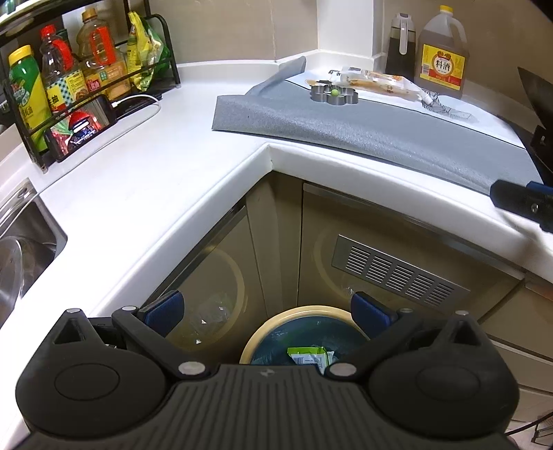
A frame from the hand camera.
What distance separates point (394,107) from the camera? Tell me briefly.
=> Point (394,107) has a depth from the camera of 14.6 inches.
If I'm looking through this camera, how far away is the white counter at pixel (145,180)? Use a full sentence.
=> Measured from the camera, the white counter at pixel (145,180) is 11.1 inches away.
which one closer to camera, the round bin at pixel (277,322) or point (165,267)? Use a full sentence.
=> Comparing how far the round bin at pixel (277,322) and point (165,267) are from the camera, the nearer is point (165,267).
